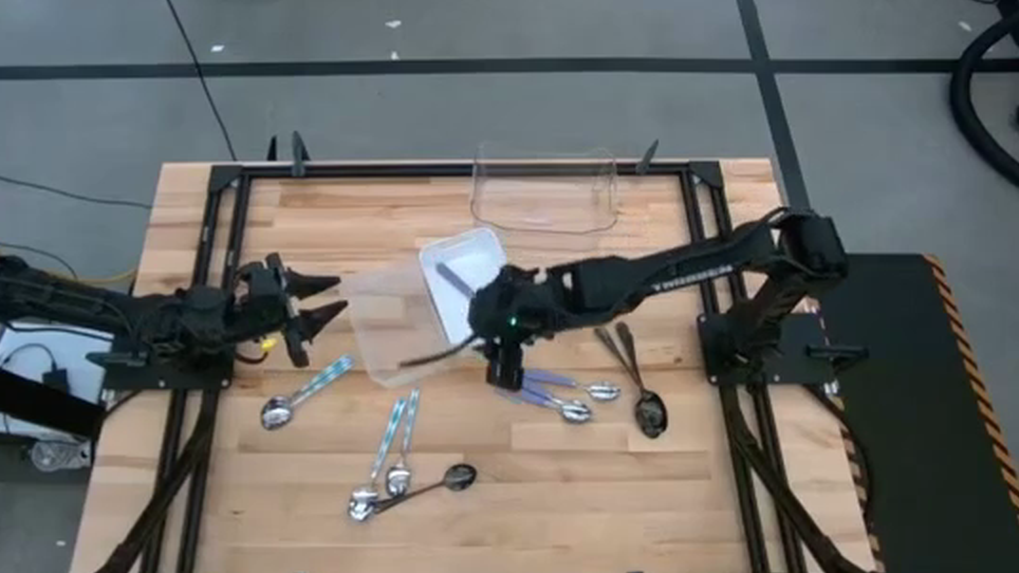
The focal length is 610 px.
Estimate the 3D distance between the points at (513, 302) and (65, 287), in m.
0.598
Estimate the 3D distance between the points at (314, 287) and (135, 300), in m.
0.243
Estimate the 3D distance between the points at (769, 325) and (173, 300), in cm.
82.4
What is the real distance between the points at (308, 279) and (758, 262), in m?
0.604
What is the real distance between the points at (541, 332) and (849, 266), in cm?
36.3
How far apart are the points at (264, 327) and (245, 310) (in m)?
0.036
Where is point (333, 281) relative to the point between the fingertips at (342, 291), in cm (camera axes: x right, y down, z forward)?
-1.6, -1.4, 1.1
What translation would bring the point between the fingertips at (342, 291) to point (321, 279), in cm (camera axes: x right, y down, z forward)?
-3.2, -1.7, 0.1
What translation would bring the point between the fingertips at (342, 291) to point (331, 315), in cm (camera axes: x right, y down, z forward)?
-1.2, 3.5, -2.2
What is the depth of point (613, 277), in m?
0.717
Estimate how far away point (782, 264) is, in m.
0.660
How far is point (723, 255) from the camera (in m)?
0.671
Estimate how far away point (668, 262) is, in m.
0.698
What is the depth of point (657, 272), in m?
0.700
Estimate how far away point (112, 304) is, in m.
0.825
